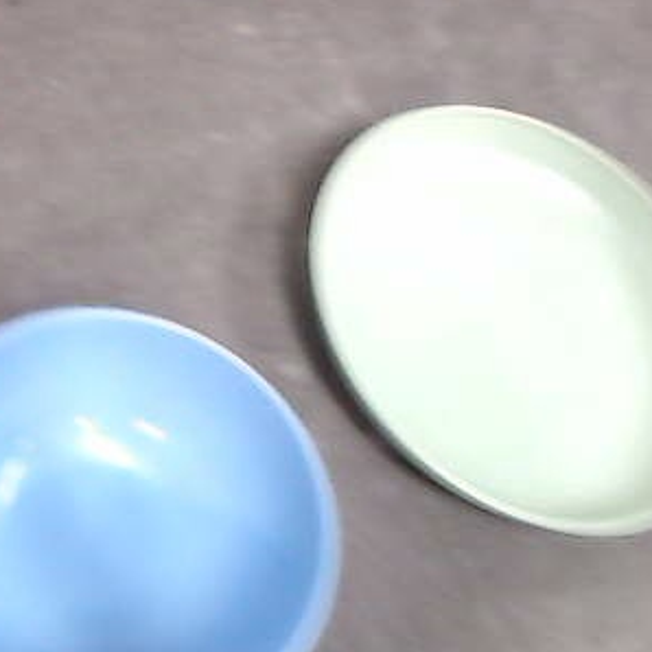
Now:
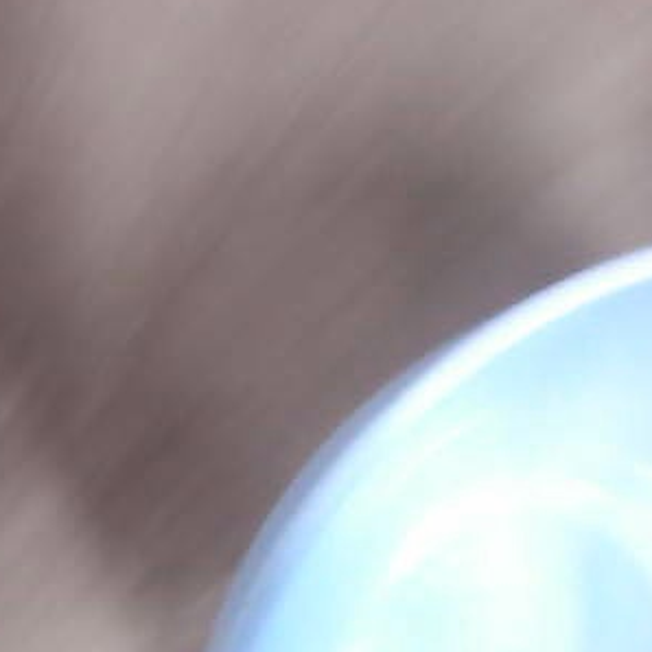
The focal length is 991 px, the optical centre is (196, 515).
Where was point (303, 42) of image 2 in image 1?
[65, 167]
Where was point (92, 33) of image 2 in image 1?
out of view
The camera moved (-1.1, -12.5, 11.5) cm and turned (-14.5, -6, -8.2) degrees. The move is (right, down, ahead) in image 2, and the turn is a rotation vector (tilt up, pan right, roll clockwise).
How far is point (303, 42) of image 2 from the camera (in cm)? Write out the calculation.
Match in image 1: (65, 167)
Lens distortion: small
Corrected for the turn = (65, 167) rotated by (14.5, 6, 8.2) degrees = (236, -156)
Shift in y = -156 - 42 = -198 px
Pixels from centre = -156 - 515 = -671 px
Depth = (focal length * move down - pixels from centre * move ahead) / shift = (991 * (-12.5) - (-671) * 11.5) / (-198) = (-12387.5 - (-7716.5)) / (-198) = -4671 / (-198) = 23.6 cm
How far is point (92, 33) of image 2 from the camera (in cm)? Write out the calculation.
Match in image 1: out of view, so can't triangulate
Estimated depth: about 23.0 cm
